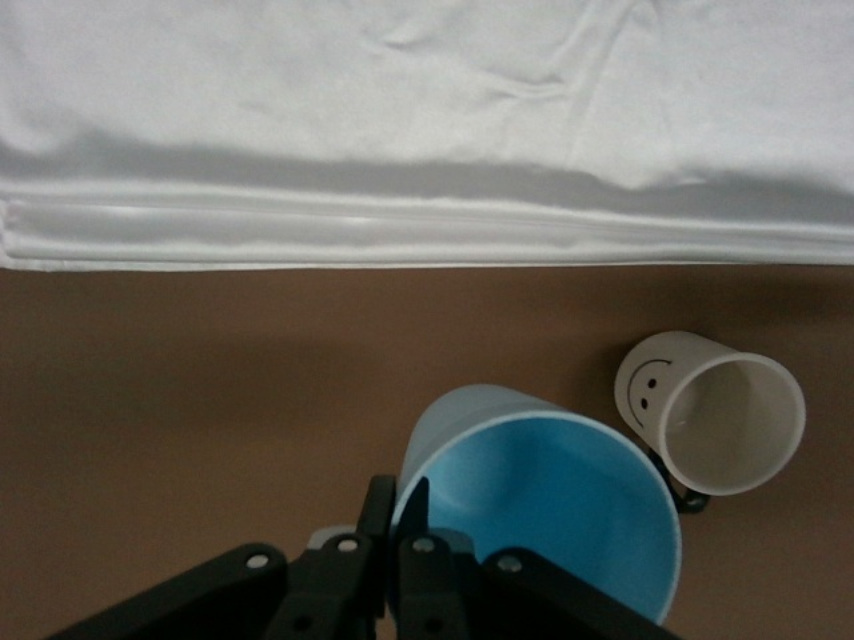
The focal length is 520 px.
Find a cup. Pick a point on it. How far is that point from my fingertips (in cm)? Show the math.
Where the fingertips would meet: at (398, 521), depth: about 16.4 cm
Cup: at (718, 410), depth: about 37.5 cm
Ahead = object depth - fingertip depth = 37.5 - 16.4 = 21.1 cm
Right of the fingertips: about 22.0 cm
Down from the fingertips: about -0.1 cm
Total distance = sqrt(ahead^2 + right^2 + down^2) = sqrt(21.1^2 + 22.0^2 + (-0.1)^2) = 30.5 cm
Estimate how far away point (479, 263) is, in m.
0.375
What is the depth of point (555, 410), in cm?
14.2
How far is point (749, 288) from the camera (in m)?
0.389
